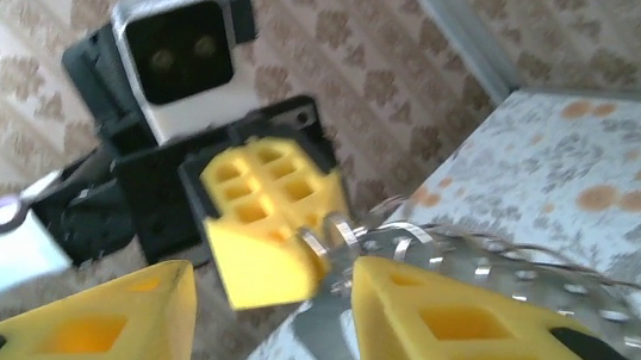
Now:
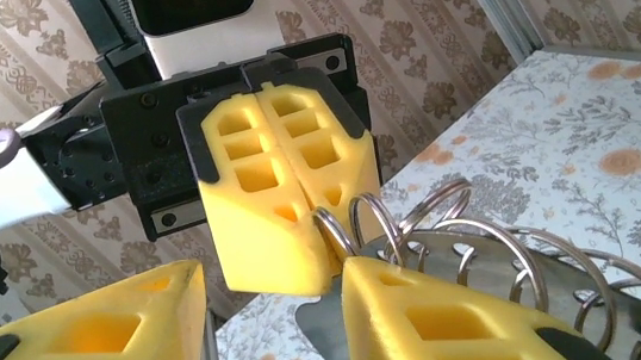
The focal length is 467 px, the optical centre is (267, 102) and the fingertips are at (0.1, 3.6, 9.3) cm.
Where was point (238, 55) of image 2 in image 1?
[223, 118]
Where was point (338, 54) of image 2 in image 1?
[307, 110]
